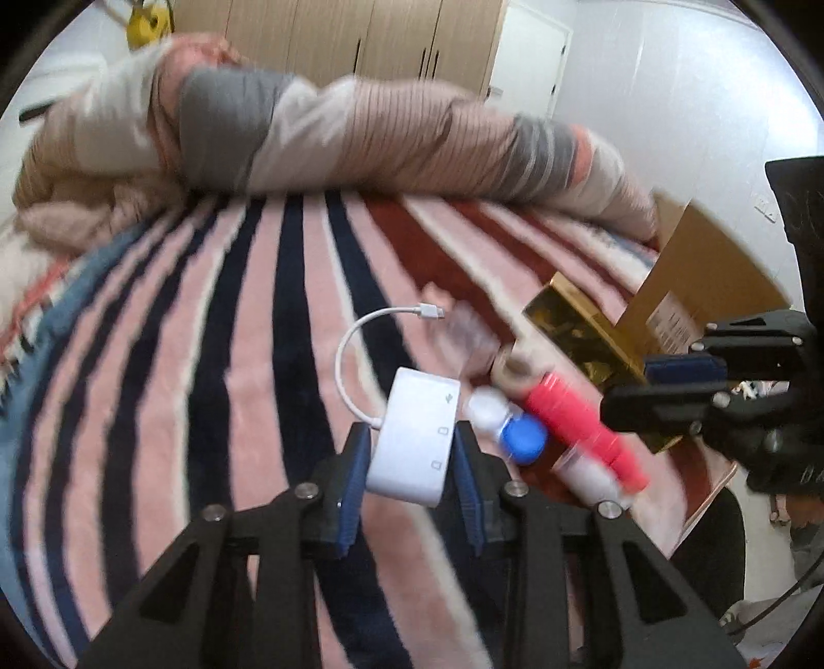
The striped bed cover at (175, 386) lies, in relation to the white USB adapter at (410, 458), on the left side of it in the image.
Compared with the striped bed cover at (175, 386), the white USB adapter is, in distance from the camera, closer.
